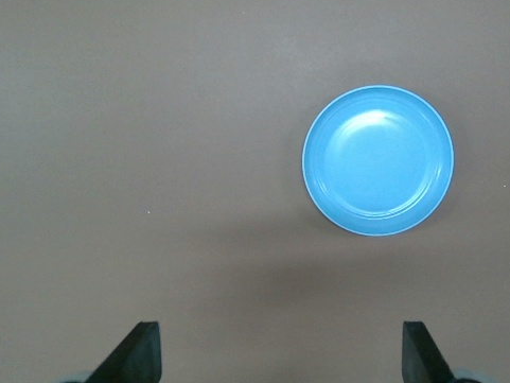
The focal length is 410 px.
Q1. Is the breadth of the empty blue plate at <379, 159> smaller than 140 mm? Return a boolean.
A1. False

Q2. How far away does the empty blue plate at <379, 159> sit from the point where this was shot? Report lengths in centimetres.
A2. 55.3 cm

